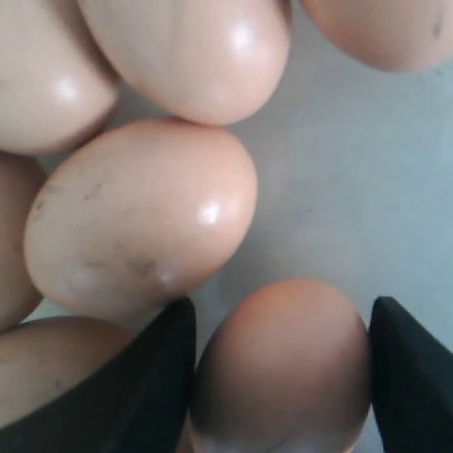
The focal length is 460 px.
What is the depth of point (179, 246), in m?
0.090
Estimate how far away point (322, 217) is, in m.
0.132
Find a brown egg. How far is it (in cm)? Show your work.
Pixel: (147, 209)
Opposite edges: (91, 143), (189, 290)
Span in the image = sqrt((189 - 91)^2 + (290 - 143)^2) = 177 px
True span: about 3.6 cm
Distance from the camera = focal length * true span / span in the image = 460 * 3.6 / 177 = 9.4 cm
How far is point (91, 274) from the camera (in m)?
0.091
